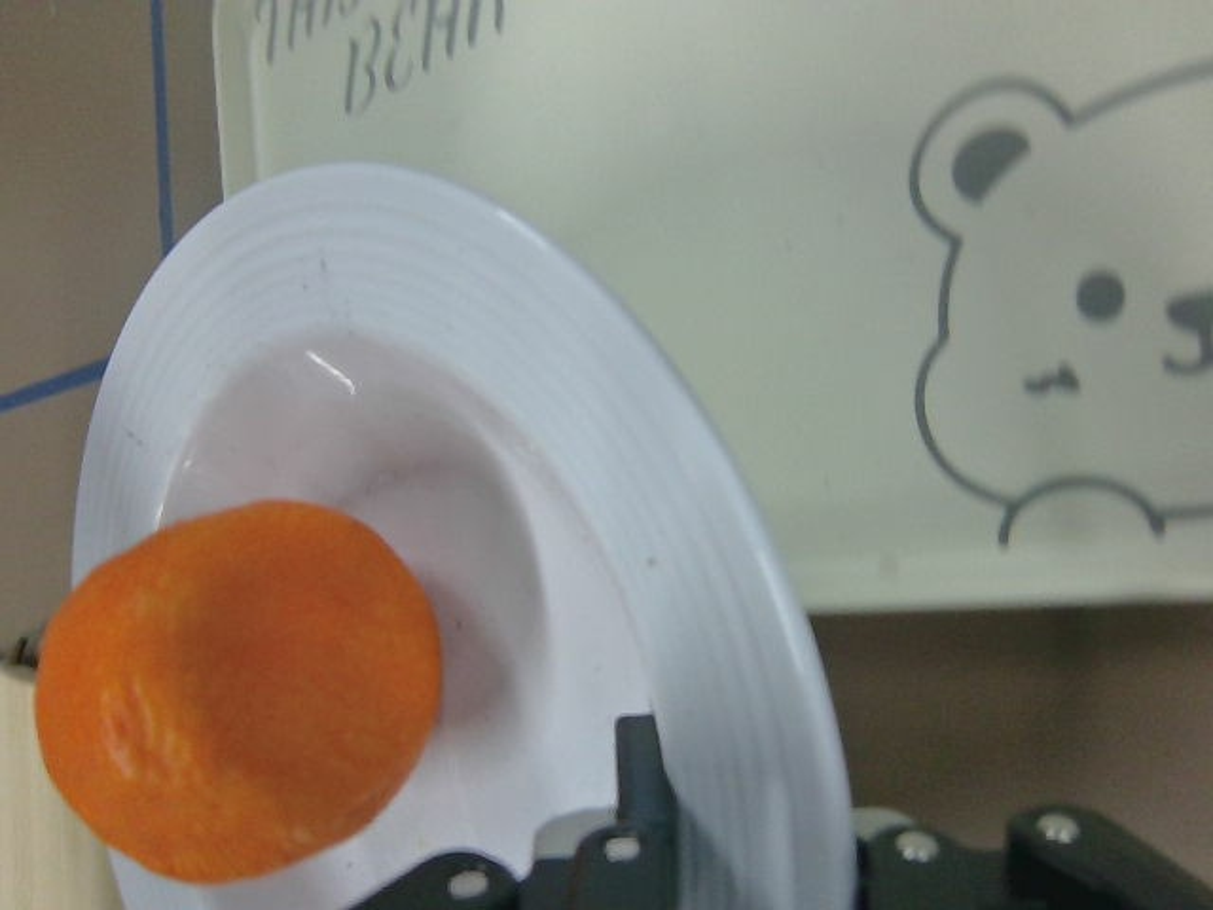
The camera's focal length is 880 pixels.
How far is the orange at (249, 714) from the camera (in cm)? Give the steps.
Actual size ≈ 6.5 cm
Edge pixels: (171, 526), (307, 853)
Size in pixels = √((307 - 171)² + (853 - 526)²) = 354 px
Distance = focal length × actual size / size in pixels = 880 × 6.5 / 354 = 16.2 cm
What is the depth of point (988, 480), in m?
0.190
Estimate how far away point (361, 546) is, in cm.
18.1
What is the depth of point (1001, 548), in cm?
18.9
